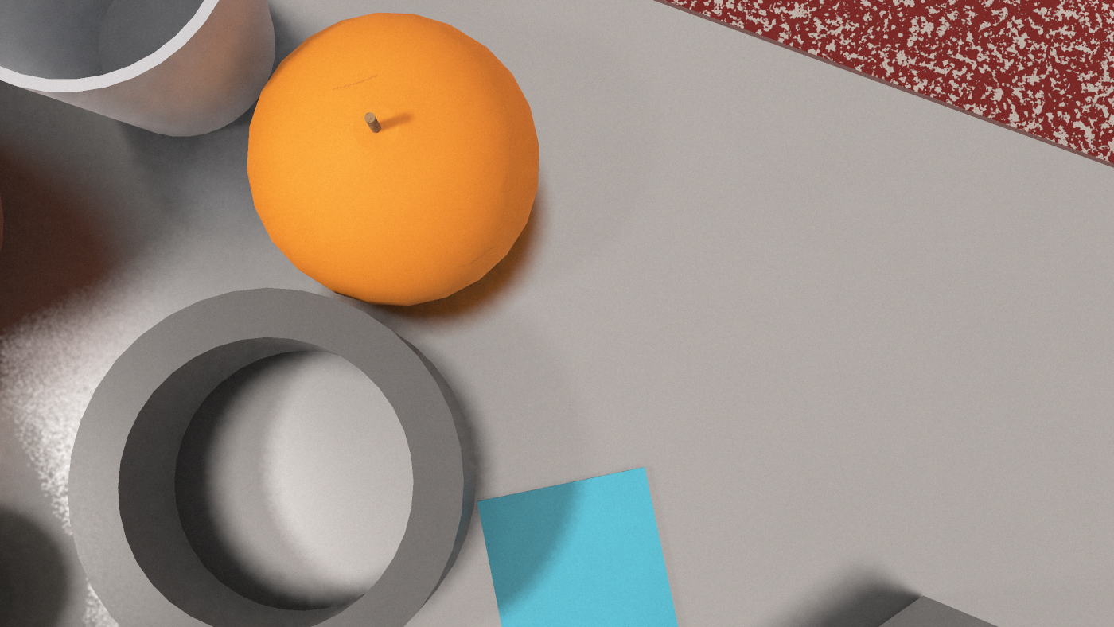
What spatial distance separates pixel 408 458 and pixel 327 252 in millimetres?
80

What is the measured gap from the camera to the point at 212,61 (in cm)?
32.2

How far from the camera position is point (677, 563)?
372 mm

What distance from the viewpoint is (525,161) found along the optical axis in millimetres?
332

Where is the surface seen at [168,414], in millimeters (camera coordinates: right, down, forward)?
(-108, 28, 354)

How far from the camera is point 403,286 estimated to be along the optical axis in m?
0.329

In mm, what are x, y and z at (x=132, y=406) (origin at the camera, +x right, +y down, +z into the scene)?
(-110, 24, 330)

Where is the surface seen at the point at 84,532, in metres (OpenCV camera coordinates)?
(-0.121, 0.056, 0.326)

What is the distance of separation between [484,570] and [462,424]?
4.7cm

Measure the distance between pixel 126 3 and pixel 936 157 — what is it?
0.250m

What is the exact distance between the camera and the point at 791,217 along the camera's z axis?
383 millimetres

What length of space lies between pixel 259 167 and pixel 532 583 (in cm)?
14.1

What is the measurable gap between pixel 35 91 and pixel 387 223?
0.287 ft

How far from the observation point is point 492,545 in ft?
1.212

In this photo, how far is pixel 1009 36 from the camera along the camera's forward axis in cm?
118.6

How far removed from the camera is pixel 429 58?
31.9 cm

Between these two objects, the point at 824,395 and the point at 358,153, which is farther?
the point at 824,395

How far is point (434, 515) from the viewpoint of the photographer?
1.071 feet

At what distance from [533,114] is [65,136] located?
142 mm

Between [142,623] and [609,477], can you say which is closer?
[142,623]
